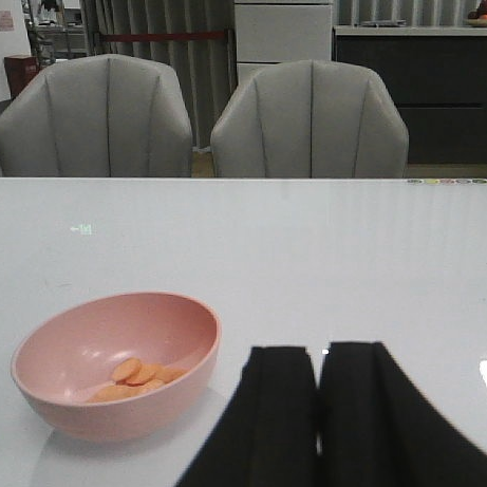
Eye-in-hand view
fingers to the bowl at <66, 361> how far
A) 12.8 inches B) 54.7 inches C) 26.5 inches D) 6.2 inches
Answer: A)
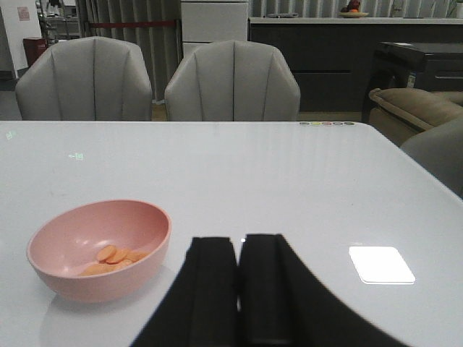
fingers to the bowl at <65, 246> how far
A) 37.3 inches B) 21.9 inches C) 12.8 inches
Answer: C)
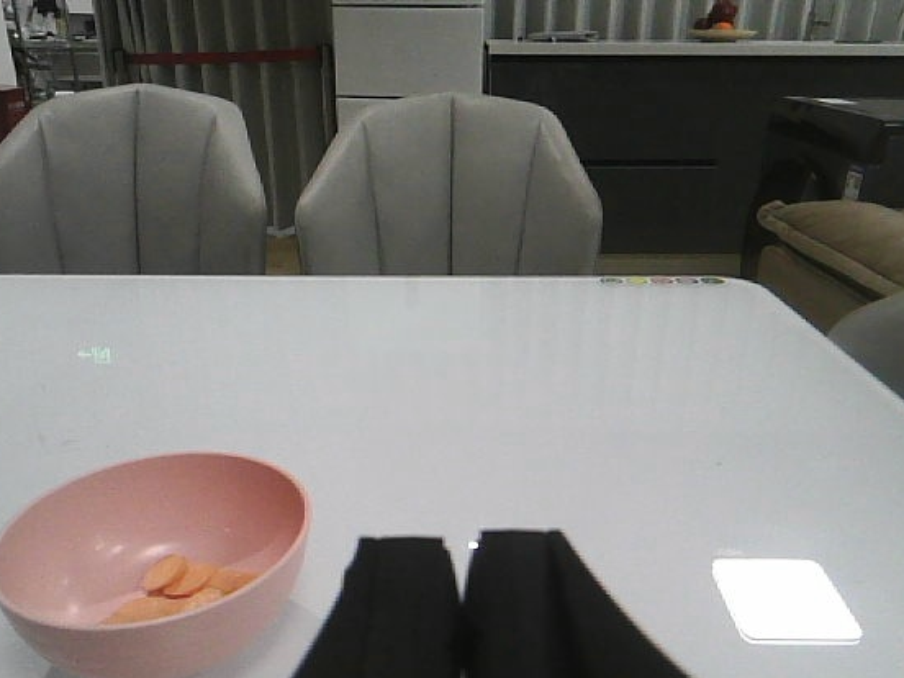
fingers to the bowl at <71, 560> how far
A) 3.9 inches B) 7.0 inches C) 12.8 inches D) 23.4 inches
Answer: C)
